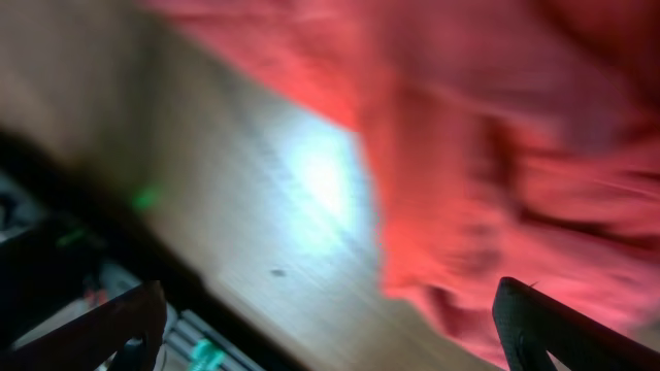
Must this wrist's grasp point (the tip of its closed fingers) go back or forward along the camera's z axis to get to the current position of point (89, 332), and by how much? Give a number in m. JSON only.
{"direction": "back", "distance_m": 0.025}

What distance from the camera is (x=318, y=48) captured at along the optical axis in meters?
0.165

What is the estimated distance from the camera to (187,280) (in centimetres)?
26.5

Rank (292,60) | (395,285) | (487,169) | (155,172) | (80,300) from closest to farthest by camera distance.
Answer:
(487,169) → (292,60) → (395,285) → (155,172) → (80,300)

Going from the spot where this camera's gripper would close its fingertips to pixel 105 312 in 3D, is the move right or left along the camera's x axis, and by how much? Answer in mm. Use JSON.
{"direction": "left", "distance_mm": 50}

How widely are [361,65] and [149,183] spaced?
0.175m

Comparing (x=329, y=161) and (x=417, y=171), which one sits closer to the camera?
(x=417, y=171)

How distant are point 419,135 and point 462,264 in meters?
0.069

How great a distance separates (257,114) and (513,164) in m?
0.137

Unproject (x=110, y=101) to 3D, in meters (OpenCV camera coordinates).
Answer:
(-0.146, -0.056, 0.224)

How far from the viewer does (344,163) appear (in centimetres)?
19.1

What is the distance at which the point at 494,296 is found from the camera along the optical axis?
0.172 m

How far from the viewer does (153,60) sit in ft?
0.666

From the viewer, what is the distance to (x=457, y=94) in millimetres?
143

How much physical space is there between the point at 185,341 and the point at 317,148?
20.5 cm

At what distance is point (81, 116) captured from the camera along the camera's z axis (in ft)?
0.773

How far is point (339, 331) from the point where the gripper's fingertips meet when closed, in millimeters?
159

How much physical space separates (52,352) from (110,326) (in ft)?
0.045

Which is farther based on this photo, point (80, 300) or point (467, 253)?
point (80, 300)

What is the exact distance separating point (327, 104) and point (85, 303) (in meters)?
0.247

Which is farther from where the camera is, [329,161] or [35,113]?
[35,113]

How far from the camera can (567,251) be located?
0.151 metres

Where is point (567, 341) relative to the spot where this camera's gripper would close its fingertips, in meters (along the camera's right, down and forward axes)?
(0.047, -0.004, -0.030)

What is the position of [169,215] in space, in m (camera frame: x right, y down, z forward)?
(-0.116, 0.023, 0.245)

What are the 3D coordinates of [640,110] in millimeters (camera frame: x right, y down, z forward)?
(120, -28, 127)

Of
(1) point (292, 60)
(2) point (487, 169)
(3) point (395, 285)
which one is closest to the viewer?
(2) point (487, 169)

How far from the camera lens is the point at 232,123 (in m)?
0.203
